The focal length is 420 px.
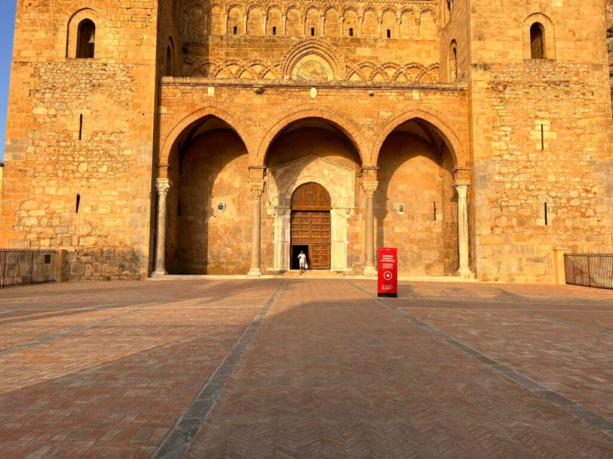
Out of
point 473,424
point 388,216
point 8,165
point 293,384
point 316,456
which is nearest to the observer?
point 316,456

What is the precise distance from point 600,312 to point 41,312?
1001cm

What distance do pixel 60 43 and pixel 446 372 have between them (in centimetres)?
1817

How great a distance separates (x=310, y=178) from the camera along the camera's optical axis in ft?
63.4

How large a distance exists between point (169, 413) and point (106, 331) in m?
3.19

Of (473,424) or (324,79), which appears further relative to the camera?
(324,79)

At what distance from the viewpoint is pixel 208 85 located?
16344 millimetres

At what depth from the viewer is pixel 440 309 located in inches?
305

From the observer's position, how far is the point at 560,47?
1650 centimetres

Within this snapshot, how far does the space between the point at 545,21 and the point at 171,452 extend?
2010cm

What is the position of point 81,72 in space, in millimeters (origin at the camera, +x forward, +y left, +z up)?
(15828, 8474, 5931)

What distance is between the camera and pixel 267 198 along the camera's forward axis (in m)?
19.1

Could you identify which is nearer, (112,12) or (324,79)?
(112,12)

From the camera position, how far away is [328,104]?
16.7 m

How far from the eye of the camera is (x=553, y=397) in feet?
10.3

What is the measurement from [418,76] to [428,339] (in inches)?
735

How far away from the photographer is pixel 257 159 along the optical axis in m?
16.3

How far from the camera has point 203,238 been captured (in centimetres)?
1894

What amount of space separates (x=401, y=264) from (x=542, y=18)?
11.4 metres

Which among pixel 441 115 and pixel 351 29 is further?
pixel 351 29

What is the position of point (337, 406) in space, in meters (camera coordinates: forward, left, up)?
(2.95, -0.22, -1.24)

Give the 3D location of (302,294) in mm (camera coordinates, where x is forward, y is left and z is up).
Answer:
(10008, 107, -1558)

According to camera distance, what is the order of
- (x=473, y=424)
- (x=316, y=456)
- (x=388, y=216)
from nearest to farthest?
(x=316, y=456) < (x=473, y=424) < (x=388, y=216)
